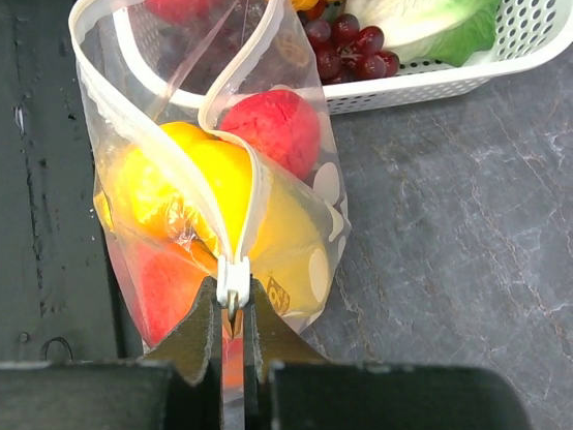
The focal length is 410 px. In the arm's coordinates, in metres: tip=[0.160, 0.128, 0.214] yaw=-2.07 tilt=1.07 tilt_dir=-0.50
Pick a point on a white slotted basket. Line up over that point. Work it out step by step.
White slotted basket: pixel (535, 16)
Where the gripper would land: (234, 308)
Gap right in the picture ≈ 0.250 m
Gap up in the picture ≈ 0.237 m
Picture right, in the arm's axes = (cos(yaw), sin(yaw)) = (cos(-2.07), sin(-2.07)) = (-0.479, -0.878)
Picture up, in the arm's axes = (-sin(yaw), cos(yaw)) = (0.878, -0.479)
Move = gap right * picture right + gap up * picture up = 0.250 * (-0.479, -0.878) + 0.237 * (0.878, -0.479) = (0.088, -0.333) m
Target = tip + move = (0.160, 0.128) + (0.088, -0.333) = (0.248, -0.205) m
Length of the move = sqrt(0.088^2 + (-0.333)^2) = 0.344 m
Lined up to begin with (within 0.02 m)? 0.344 >= 0.02, so no
